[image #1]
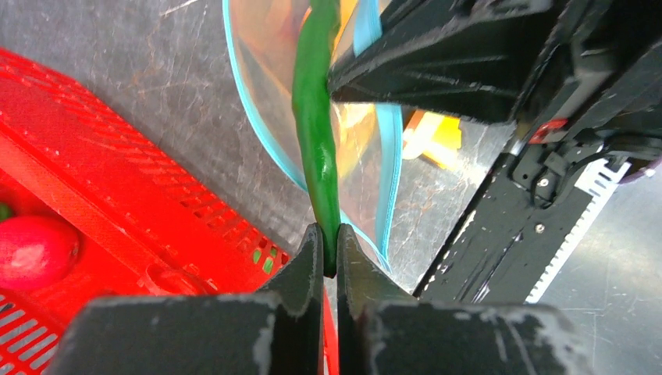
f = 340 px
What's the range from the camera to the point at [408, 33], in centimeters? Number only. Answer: 11.4
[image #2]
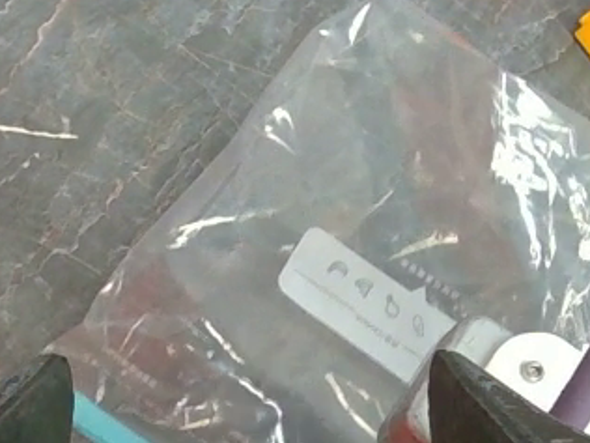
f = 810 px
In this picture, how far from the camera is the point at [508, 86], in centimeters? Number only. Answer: 47.4
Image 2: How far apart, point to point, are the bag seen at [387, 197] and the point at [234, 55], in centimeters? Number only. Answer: 11.0
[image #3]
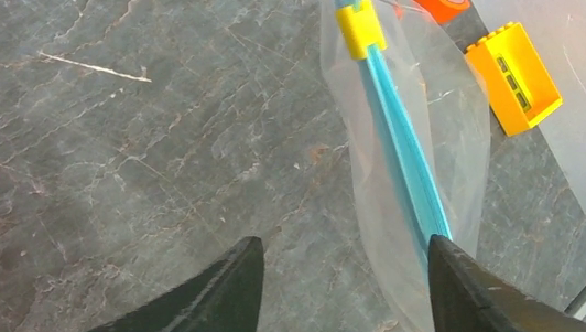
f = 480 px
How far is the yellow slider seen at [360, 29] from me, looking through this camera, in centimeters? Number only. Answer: 14.2
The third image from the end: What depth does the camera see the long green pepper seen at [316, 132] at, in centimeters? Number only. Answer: 14.9
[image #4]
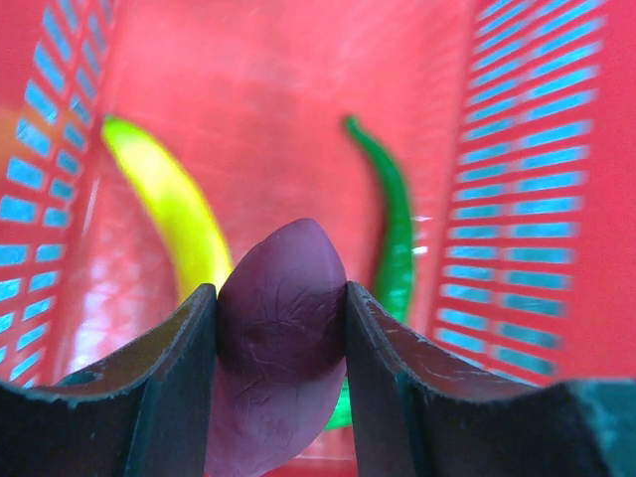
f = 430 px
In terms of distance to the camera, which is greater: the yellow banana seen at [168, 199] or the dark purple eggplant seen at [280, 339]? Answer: yellow banana
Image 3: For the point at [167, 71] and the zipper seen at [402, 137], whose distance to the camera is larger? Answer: point at [167, 71]
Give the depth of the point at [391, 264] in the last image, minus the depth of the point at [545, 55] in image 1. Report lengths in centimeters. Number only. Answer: 20.6
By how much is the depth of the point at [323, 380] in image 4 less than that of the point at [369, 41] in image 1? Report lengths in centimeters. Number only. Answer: 6.0
